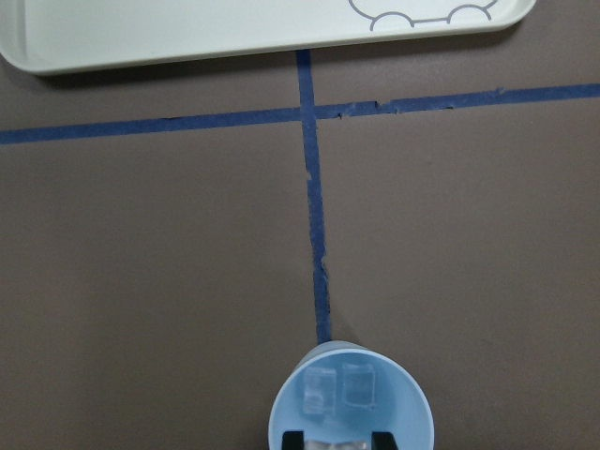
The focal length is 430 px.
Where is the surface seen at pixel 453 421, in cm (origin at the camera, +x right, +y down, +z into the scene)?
(9.8, 12.8, 28.0)

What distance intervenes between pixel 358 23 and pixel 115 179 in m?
0.202

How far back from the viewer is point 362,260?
0.292m

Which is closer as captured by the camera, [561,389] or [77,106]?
[561,389]

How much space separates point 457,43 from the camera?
0.304 metres

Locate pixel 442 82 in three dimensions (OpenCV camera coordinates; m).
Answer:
(0.098, -0.098, 0.302)

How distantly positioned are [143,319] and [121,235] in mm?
59

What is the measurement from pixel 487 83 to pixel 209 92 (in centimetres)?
19.4

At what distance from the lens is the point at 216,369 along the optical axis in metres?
0.287

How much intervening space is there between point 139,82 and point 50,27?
0.078 meters

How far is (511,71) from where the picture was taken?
0.302m

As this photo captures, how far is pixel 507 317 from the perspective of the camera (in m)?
0.286

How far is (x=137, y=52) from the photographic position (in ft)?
1.006

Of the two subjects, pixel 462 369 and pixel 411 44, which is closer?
pixel 462 369

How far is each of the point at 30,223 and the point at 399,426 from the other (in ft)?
0.893

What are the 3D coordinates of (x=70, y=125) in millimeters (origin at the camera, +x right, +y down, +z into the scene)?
(-162, -69, 305)

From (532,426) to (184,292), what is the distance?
24.3 cm

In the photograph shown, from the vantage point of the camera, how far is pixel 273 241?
0.294 meters

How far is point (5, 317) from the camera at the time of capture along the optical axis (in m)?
0.293

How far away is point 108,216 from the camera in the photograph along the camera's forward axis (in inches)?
11.74
